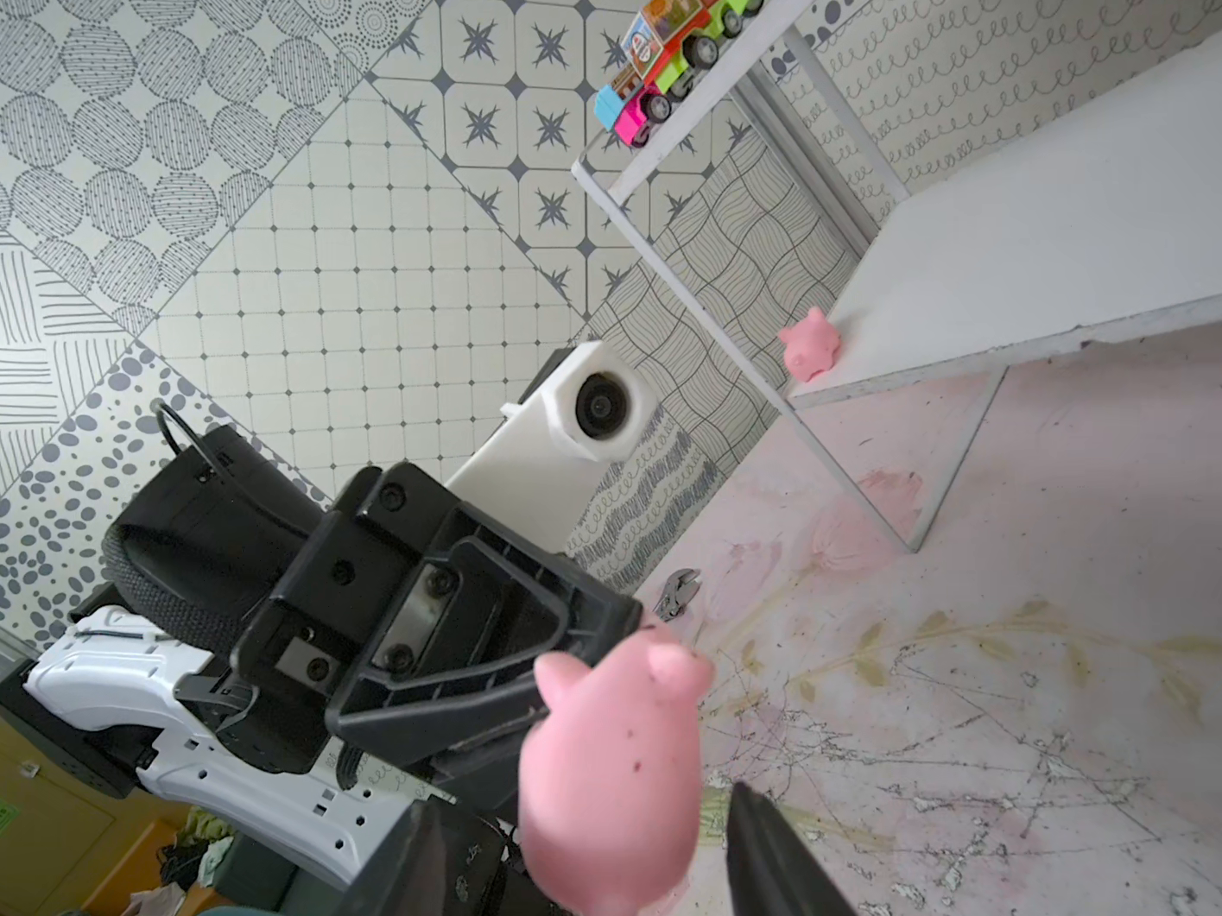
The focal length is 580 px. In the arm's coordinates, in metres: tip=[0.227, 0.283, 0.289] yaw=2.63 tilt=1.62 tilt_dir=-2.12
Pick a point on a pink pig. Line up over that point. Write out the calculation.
Pink pig: pixel (613, 754)
Going straight down, the gripper lands at: (582, 828)
Offset right in the image ≈ 0.014 m
Offset up in the image ≈ 0.000 m
Image right, in the arm's axes = (cos(yaw), sin(yaw)) = (cos(2.63), sin(2.63)) = (-0.872, 0.490)
Image up, in the arm's axes = (-sin(yaw), cos(yaw)) = (-0.490, -0.872)
Move = offset right × image right + offset up × image up = 0.014 × (-0.872, 0.490) + 0.000 × (-0.490, -0.872) = (-0.012, 0.007) m
Target = tip + move = (0.227, 0.283) + (-0.012, 0.007) = (0.215, 0.290) m
Length of the move = √((-0.012)² + 0.007²) = 0.014 m
Lined up before the move (within 0.02 m)? 0.014 < 0.02, so yes
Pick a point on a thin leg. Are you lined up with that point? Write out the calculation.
Thin leg: pixel (590, 182)
Going straight down, the gripper lands at: (582, 828)
Offset right in the image ≈ 0.078 m
Offset up in the image ≈ 0.318 m
Image right, in the arm's axes = (cos(yaw), sin(yaw)) = (cos(2.63), sin(2.63)) = (-0.872, 0.490)
Image up, in the arm's axes = (-sin(yaw), cos(yaw)) = (-0.490, -0.872)
Move = offset right × image right + offset up × image up = 0.078 × (-0.872, 0.490) + 0.318 × (-0.490, -0.872) = (-0.224, -0.239) m
Target = tip + move = (0.227, 0.283) + (-0.224, -0.239) = (0.003, 0.044) m
Length of the move = √((-0.224)² + (-0.239)²) = 0.328 m
Lined up (within 0.02 m)? 0.328 ≥ 0.02, so no
